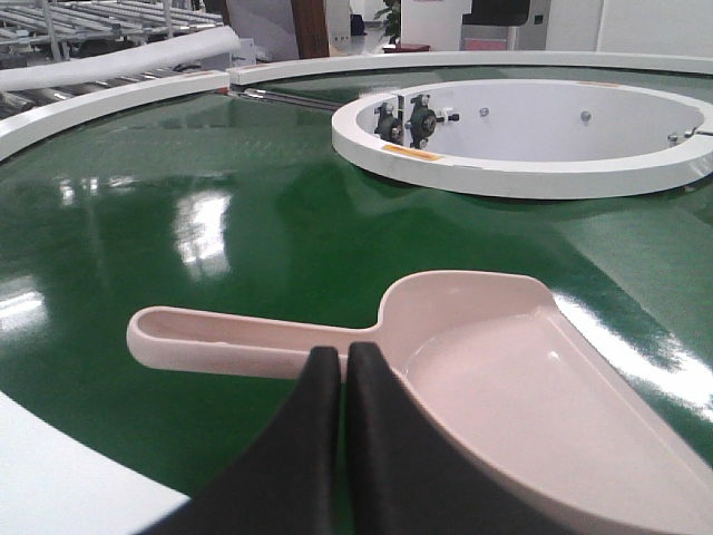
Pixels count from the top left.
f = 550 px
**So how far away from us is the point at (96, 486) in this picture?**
Approximately 25.4 cm.

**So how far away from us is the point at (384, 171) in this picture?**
Approximately 70.6 cm.

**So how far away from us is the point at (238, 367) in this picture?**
Approximately 25.0 cm.

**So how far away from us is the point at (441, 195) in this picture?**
Approximately 65.6 cm.

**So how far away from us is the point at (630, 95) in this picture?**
Approximately 101.2 cm.

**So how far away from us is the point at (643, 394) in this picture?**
Approximately 33.8 cm.

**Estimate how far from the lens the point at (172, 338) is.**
Approximately 25.1 cm.

